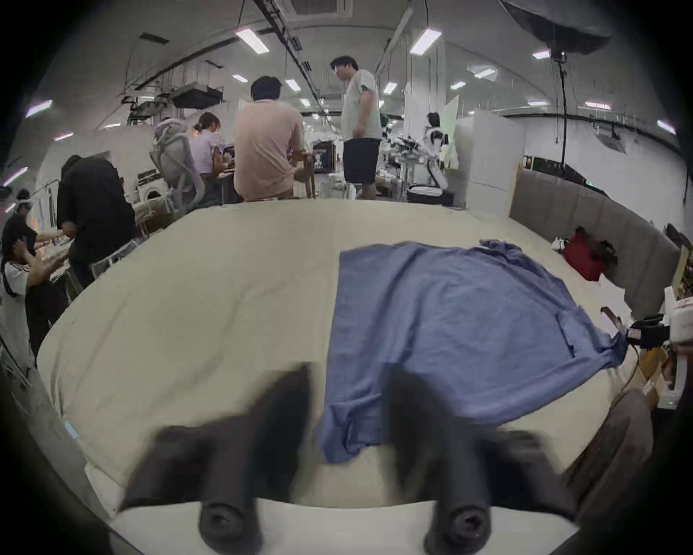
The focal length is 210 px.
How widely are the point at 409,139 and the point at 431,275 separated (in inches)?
109.99

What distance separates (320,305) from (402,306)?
0.129m

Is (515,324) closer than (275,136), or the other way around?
(515,324)

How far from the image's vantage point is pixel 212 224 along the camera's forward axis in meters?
0.699

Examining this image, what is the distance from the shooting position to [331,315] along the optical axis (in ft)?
0.982

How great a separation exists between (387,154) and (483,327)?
3848mm

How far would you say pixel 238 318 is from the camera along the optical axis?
0.283 meters

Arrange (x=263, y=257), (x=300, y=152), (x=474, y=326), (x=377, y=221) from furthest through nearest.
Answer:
(x=300, y=152), (x=377, y=221), (x=263, y=257), (x=474, y=326)

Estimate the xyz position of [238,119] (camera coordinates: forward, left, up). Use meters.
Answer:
(0.961, 0.715, 1.046)

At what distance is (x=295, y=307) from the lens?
1.021 feet

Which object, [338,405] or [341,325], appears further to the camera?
[341,325]

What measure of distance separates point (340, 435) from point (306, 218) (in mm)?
676

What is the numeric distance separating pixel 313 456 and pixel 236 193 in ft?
5.787

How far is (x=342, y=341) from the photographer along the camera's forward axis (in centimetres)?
25.4

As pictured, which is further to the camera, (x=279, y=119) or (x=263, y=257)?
(x=279, y=119)

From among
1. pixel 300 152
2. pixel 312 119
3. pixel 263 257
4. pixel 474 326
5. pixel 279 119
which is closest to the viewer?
pixel 474 326

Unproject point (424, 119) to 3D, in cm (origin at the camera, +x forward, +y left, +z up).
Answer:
(415.2, -204.4, 419.8)

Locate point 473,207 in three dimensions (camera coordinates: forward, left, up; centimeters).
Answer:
(278.0, -203.0, 112.7)

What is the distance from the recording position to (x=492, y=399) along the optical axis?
0.175 m

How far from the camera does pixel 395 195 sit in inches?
143.28

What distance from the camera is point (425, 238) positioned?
1.939 ft

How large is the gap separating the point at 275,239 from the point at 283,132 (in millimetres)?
1007

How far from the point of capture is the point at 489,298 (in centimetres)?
33.0
